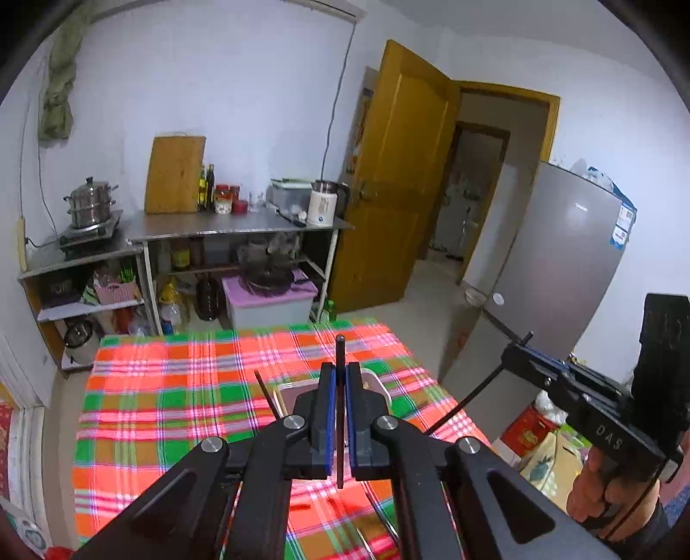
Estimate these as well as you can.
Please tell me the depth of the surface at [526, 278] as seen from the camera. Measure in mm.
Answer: 944
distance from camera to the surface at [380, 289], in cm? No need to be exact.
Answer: 213
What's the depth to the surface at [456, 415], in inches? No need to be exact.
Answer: 19
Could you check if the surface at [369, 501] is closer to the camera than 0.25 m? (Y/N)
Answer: N
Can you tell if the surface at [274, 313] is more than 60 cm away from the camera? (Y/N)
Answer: Y
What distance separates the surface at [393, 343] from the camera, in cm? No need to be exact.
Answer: 67
